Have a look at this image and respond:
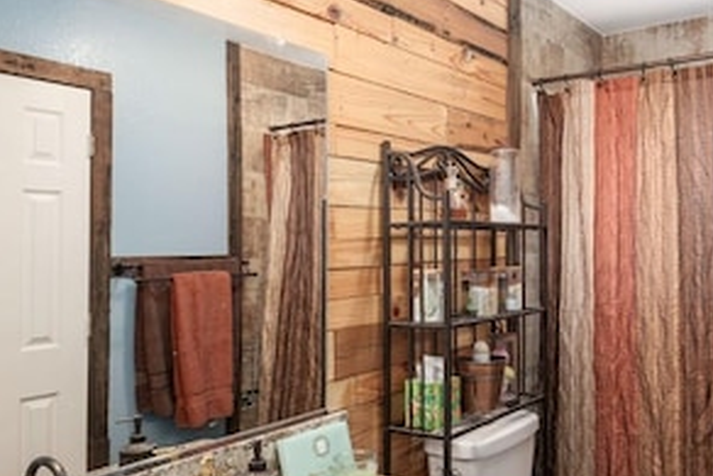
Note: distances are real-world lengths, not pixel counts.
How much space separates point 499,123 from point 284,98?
1104 millimetres

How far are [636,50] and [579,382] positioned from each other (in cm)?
168

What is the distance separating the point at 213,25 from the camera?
155 cm

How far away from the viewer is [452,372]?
2.05 metres

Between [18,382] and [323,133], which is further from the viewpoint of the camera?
[323,133]

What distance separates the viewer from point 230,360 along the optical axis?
1574mm

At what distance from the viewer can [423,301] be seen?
202cm

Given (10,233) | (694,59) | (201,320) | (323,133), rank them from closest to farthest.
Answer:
1. (10,233)
2. (201,320)
3. (323,133)
4. (694,59)

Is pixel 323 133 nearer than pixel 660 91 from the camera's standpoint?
Yes

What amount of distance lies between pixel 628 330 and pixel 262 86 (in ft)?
5.27

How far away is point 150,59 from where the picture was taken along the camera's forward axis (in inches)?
56.6

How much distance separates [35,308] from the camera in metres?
1.27

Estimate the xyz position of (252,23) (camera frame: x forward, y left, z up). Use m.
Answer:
(1.64, 0.22, 0.50)

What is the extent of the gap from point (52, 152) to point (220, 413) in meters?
0.64

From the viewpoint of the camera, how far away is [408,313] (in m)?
2.07

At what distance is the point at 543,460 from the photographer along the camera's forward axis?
100 inches

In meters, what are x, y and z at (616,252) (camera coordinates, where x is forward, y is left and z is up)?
(2.43, -1.00, -0.06)

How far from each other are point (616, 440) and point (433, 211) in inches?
45.4

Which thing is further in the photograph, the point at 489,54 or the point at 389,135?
the point at 489,54

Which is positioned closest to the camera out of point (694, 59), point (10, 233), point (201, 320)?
point (10, 233)

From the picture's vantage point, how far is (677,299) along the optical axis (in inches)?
89.5

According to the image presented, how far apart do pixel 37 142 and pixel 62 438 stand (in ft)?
1.71

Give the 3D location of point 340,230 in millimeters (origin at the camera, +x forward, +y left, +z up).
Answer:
(1873, 26, 19)
